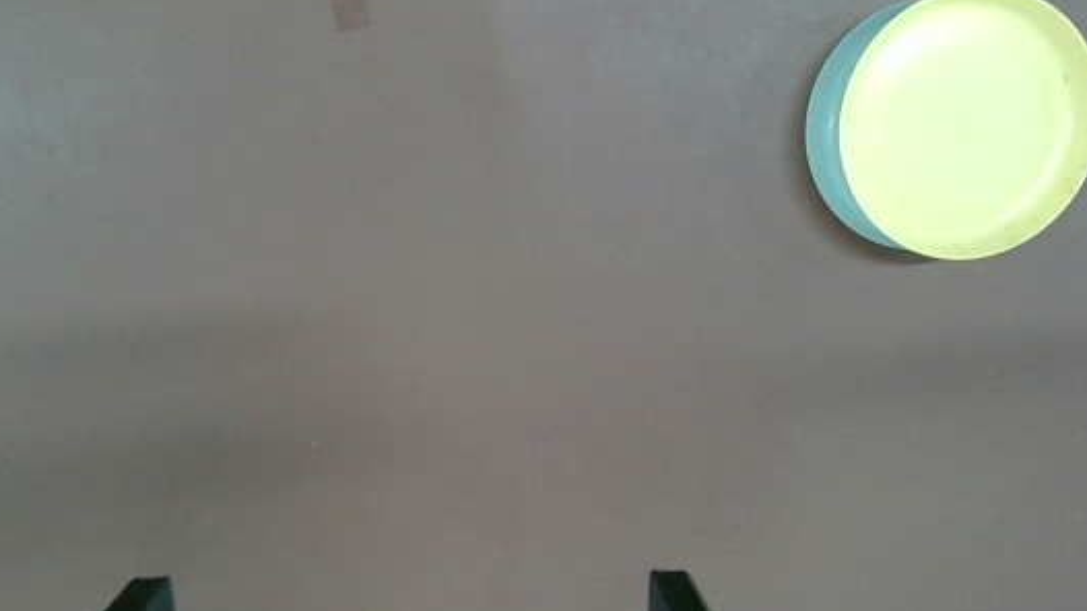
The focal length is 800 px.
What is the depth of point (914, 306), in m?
0.597
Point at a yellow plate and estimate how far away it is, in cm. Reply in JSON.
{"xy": [970, 110], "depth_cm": 55.7}
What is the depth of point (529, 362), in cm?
59.5
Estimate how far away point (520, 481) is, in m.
0.611
